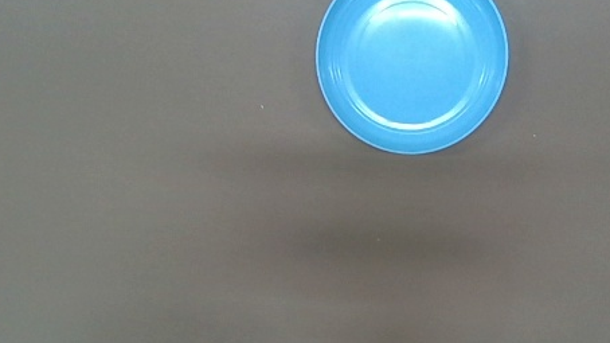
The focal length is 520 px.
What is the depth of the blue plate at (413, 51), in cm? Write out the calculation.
Actual size ≈ 19.5 cm
Opposite edges: (317, 56), (507, 56)
Size in pixels = 507 − 317 = 190 px
Distance = focal length × actual size ÷ size in pixels = 520 × 19.5 ÷ 190 = 53.4 cm
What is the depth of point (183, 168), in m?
0.60
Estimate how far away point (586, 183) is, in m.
0.58
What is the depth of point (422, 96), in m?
0.56
